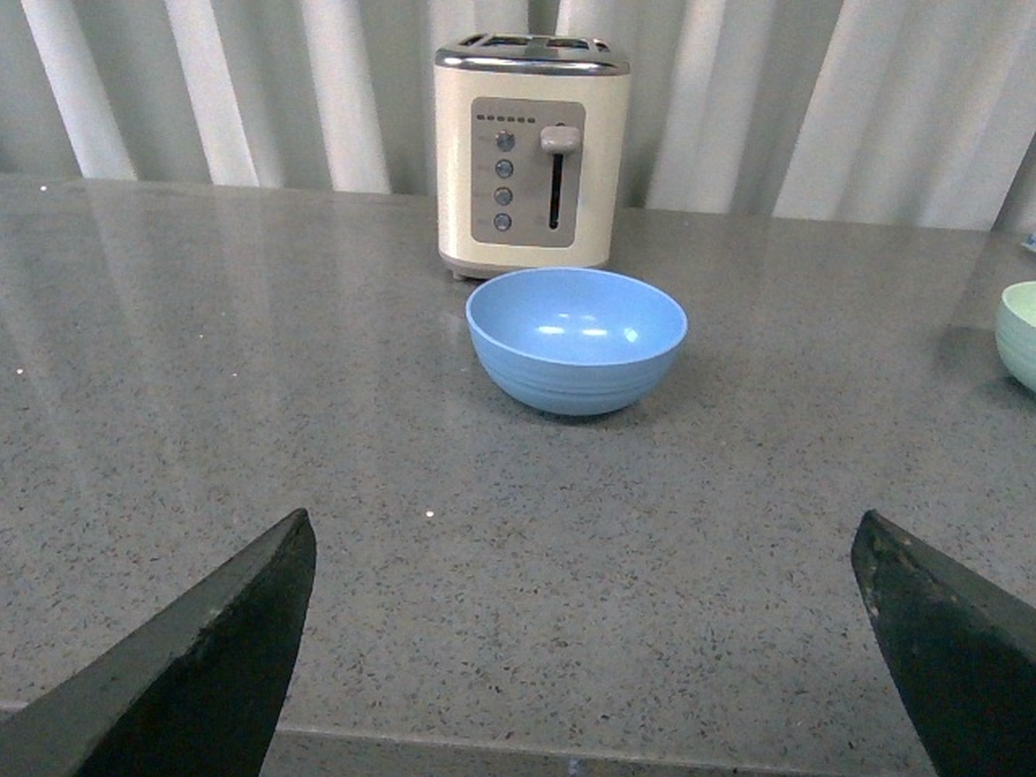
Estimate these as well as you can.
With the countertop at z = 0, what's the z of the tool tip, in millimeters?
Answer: The tips are 146 mm up.
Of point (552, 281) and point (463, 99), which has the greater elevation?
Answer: It's point (463, 99).
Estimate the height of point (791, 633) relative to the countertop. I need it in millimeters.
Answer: It's 0 mm up.
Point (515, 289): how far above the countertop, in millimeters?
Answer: It's 50 mm up.
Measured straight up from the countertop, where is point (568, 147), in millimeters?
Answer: Its height is 129 mm.
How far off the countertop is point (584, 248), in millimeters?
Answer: Its height is 45 mm.
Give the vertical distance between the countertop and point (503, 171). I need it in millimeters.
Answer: It's 106 mm up.
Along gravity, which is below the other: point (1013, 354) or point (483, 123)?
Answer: Point (1013, 354) is lower.
